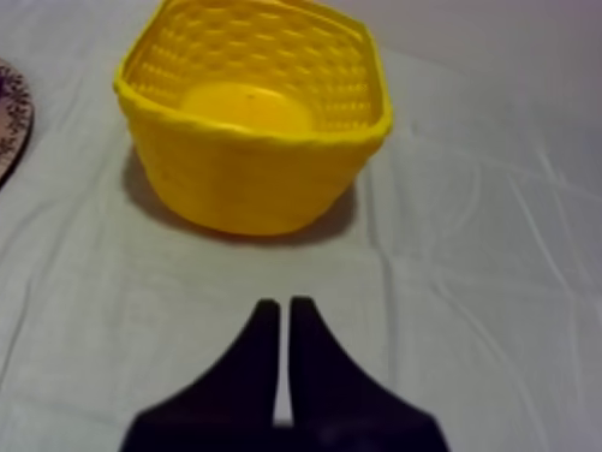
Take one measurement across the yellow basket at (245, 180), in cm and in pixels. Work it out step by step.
Actual size ~ 16.6 cm
Edges: (126, 118), (393, 118)
Size in the image = 393 - 126 = 267 px
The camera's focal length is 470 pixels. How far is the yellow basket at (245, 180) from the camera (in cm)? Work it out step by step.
Distance from the camera = focal length * actual size / size in the image = 470 * 16.6 / 267 = 29.2 cm
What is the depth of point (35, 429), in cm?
21.0
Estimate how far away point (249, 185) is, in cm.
28.4
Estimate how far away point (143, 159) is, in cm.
29.9
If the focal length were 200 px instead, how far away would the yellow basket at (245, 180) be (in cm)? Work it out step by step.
Distance from the camera = focal length * actual size / size in the image = 200 * 16.6 / 267 = 12.4 cm
